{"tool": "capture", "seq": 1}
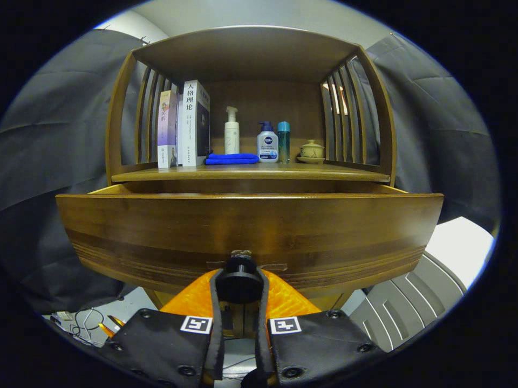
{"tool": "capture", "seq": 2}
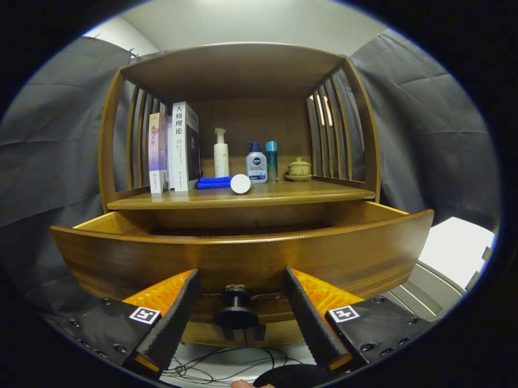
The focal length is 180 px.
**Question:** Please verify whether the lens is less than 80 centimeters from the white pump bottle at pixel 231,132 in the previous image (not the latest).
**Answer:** Yes

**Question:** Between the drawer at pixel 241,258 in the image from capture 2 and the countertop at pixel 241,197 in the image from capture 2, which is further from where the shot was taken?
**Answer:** countertop

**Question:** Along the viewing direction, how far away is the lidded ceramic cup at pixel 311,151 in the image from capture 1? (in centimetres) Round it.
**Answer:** 49

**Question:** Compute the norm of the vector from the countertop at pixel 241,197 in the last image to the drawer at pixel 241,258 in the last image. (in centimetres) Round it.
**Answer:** 17

